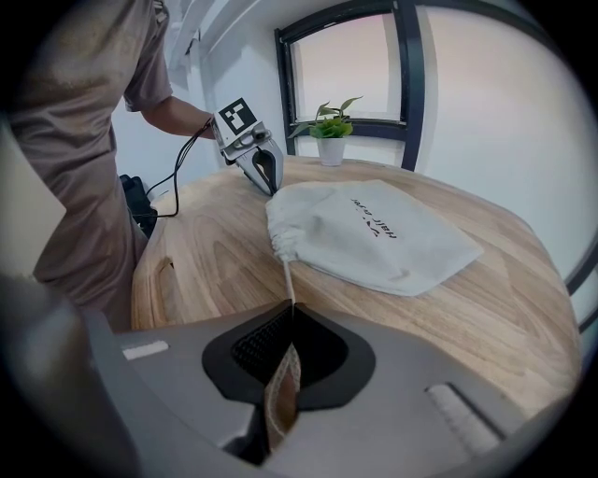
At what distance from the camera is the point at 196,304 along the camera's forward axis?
116 mm

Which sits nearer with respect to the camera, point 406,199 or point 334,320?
point 334,320

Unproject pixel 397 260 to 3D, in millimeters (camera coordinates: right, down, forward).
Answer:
(109, 29, 135)

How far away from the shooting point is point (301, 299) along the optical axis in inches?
4.98

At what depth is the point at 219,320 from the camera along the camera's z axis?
0.222 ft

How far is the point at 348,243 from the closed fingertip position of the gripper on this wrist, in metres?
0.087

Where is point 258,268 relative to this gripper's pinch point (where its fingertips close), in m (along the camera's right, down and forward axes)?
(-0.036, -0.016, 0.043)

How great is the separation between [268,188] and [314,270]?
0.212 m

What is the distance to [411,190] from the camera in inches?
10.97

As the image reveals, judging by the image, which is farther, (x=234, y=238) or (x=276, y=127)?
(x=276, y=127)

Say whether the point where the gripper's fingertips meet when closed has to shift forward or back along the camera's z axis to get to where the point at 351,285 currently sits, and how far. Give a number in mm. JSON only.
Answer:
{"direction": "forward", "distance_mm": 23}

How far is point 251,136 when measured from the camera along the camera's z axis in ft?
0.771

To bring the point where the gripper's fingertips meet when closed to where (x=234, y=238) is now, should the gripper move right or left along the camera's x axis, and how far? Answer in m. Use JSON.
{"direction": "left", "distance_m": 0.083}

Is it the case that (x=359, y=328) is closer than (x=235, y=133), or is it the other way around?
(x=359, y=328)

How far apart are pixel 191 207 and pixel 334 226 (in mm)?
359

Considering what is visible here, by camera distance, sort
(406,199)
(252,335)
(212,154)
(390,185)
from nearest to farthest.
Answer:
(252,335)
(406,199)
(390,185)
(212,154)

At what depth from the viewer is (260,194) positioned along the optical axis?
1.028 ft

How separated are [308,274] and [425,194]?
1.140 ft

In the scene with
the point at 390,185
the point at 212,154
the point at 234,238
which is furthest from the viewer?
the point at 212,154

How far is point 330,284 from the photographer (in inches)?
5.16

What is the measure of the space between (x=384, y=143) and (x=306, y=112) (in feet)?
2.091

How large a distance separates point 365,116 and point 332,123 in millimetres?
549

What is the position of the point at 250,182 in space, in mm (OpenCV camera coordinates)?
(-139, -157, 396)

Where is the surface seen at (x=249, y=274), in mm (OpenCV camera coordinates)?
(-52, 42, 144)

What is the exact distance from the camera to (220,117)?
18.1 cm

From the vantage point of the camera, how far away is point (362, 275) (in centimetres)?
12.9

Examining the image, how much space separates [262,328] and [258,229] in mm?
155
